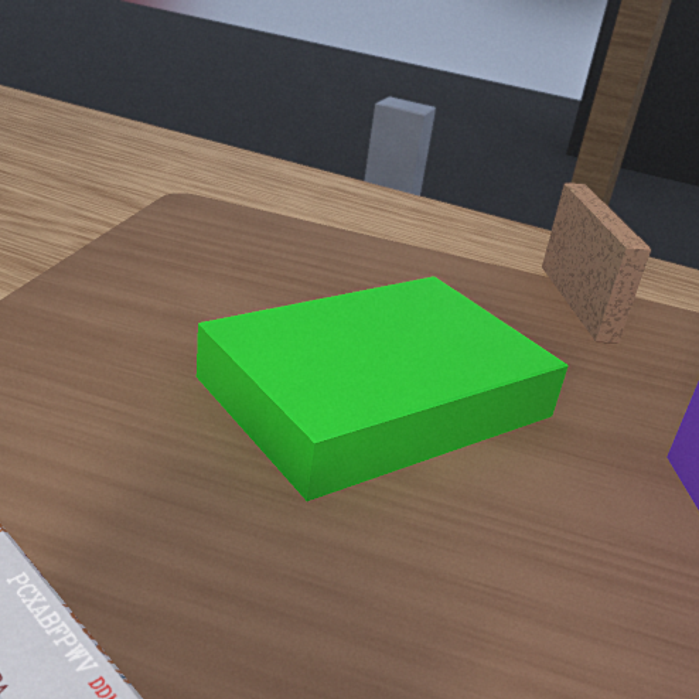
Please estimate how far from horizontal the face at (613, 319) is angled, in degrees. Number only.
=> 90
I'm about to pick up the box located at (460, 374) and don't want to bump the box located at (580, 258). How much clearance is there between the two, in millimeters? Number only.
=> 61
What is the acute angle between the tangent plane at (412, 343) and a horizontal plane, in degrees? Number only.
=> 0
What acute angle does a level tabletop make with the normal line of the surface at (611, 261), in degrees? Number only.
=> 0
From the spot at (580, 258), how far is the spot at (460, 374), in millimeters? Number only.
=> 130
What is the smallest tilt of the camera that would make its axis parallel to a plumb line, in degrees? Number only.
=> 60
